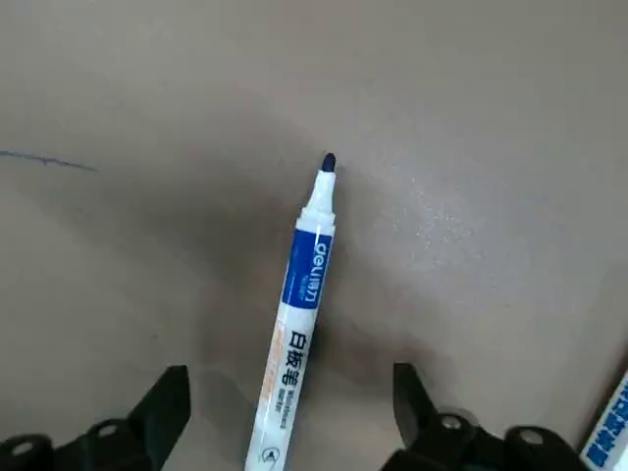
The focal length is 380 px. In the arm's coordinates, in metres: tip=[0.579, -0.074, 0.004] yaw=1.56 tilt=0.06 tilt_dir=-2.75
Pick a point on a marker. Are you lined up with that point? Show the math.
Marker: at (299, 314)
Where the gripper would land: (294, 370)
Offset right in the image ≈ 0.003 m
Offset up in the image ≈ 0.026 m
Image right, in the arm's axes = (cos(yaw), sin(yaw)) = (cos(1.56), sin(1.56)) = (0.011, 1.000)
Image up, in the arm's axes = (-sin(yaw), cos(yaw)) = (-1.000, 0.011)
Move = offset right × image right + offset up × image up = 0.003 × (0.011, 1.000) + 0.026 × (-1.000, 0.011) = (-0.026, 0.003) m
New position = tip + move = (0.579, -0.074) + (-0.026, 0.003) = (0.553, -0.071) m
Length of the move = √((-0.026)² + 0.003²) = 0.026 m
Lined up (within 0.02 m)? 0.026 ≥ 0.02, so no
